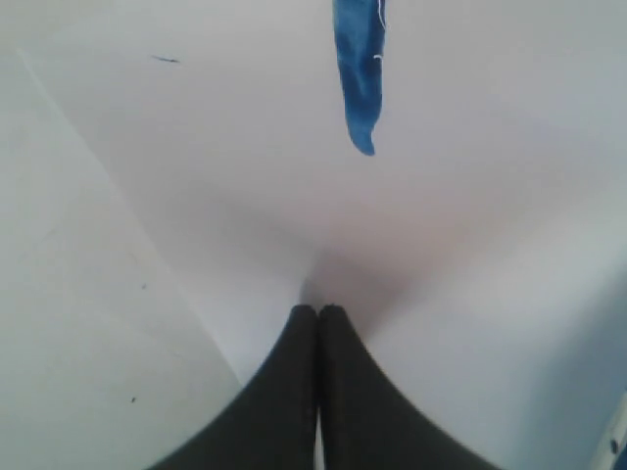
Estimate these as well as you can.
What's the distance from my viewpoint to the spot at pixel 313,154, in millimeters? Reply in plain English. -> Along the camera's viewing axis, the spot at pixel 313,154 is 142mm out.
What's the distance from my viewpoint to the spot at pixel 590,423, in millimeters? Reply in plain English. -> Along the camera's viewing axis, the spot at pixel 590,423 is 130mm out.
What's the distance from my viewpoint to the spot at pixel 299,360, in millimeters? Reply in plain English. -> Along the camera's viewing axis, the spot at pixel 299,360 is 89mm out.
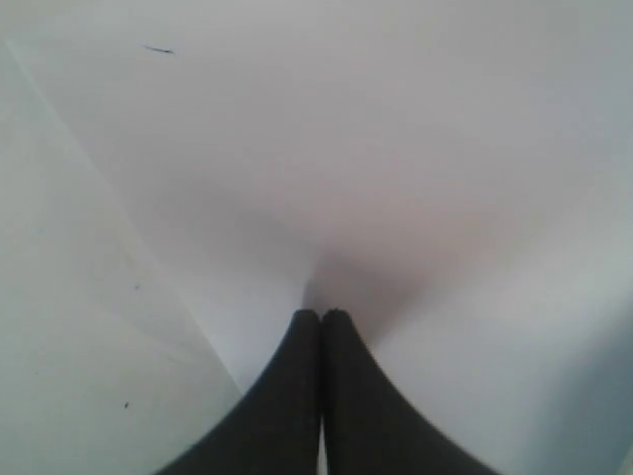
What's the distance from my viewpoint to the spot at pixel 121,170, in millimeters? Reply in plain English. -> Along the camera's viewing axis, the spot at pixel 121,170 is 129mm out.
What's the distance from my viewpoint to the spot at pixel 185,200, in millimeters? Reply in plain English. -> Along the camera's viewing axis, the spot at pixel 185,200 is 130mm out.
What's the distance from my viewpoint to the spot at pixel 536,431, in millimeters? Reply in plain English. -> Along the camera's viewing axis, the spot at pixel 536,431 is 129mm out.
